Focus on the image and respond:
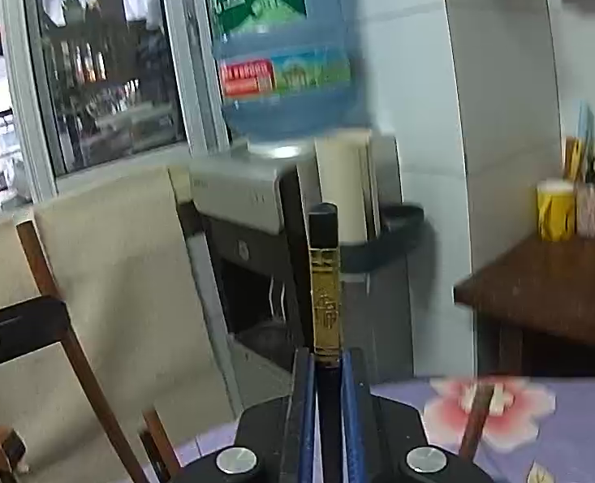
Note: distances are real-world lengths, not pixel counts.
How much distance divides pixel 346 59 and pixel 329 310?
857mm

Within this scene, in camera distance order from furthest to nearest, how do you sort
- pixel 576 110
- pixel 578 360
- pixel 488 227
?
pixel 576 110, pixel 488 227, pixel 578 360

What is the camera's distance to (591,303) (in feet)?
2.240

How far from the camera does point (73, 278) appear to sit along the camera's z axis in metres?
0.939

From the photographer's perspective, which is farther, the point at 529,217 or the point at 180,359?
the point at 180,359

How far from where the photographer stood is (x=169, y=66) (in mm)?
1070

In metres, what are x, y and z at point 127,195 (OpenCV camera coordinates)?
(-0.351, -0.094, 0.989)

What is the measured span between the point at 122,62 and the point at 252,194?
1.607ft

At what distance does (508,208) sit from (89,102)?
90.3 cm

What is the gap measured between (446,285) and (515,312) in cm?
21.6

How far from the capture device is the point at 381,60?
89.6cm

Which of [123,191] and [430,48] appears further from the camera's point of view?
[123,191]

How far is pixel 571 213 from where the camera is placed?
92.7 cm

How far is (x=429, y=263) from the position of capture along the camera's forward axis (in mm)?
973

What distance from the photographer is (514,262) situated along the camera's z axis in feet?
2.920

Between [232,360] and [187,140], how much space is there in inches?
20.55

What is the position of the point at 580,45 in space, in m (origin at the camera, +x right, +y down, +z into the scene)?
(0.621, -0.433, 0.914)

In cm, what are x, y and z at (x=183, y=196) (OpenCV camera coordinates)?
(-24.8, -9.7, 105.9)

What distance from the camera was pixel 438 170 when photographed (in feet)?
2.885

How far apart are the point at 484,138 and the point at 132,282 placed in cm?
75.9

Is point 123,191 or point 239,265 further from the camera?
point 239,265

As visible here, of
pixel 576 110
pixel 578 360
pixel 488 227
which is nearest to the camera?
pixel 578 360

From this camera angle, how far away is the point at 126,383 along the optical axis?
3.399 ft
